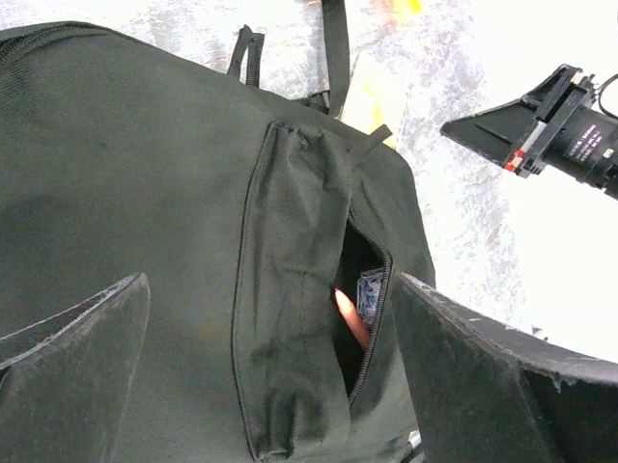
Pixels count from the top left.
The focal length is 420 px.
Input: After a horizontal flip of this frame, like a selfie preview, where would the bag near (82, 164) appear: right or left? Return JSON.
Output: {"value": "right"}
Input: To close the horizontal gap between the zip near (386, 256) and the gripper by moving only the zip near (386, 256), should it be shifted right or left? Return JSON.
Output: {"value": "left"}
